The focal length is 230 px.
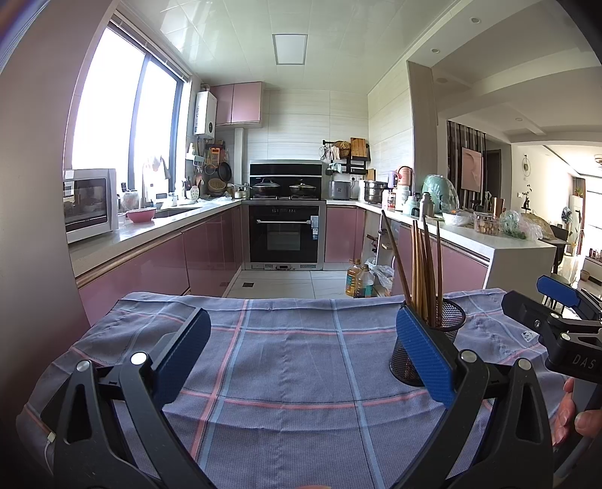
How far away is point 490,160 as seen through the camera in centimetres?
294.4

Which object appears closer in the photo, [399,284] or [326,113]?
[399,284]

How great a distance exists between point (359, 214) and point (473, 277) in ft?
5.702

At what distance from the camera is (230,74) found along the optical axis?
2002 mm

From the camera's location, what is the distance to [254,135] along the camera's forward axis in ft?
8.870

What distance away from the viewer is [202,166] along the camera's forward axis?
2.366 metres

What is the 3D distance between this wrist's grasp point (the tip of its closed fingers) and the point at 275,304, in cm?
31.1

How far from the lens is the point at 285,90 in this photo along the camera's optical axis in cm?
255.6

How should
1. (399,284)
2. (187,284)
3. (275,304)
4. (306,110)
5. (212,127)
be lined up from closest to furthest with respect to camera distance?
(275,304)
(187,284)
(399,284)
(212,127)
(306,110)

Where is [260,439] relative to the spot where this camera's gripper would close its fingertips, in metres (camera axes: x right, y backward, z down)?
(-0.042, -0.034, 0.159)

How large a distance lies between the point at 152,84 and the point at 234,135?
1.371 metres

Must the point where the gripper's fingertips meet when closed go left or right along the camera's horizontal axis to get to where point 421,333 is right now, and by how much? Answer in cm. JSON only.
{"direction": "right", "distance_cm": 4.9}

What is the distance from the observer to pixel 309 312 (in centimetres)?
41.1

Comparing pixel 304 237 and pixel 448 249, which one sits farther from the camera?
pixel 304 237

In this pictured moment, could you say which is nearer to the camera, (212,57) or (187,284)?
(187,284)

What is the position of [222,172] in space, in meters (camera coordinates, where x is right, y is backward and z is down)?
(-0.996, -2.658, -0.876)

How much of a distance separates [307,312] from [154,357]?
359mm

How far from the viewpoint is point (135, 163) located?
1397 mm

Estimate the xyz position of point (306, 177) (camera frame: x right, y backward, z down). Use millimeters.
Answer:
(45, -2689, -780)

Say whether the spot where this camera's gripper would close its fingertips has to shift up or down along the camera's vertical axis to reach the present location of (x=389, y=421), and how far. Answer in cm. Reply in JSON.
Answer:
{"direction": "down", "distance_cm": 16.0}

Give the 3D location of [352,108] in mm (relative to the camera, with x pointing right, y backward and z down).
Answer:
(653, -2653, -1785)

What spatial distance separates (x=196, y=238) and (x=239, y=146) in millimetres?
1871

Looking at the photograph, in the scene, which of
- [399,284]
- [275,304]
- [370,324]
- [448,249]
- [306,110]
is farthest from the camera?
[306,110]

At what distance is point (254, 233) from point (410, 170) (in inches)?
65.62

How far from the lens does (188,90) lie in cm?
183.4

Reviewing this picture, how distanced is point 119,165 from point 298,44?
1781 millimetres

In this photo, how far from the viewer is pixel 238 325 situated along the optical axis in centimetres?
36.7
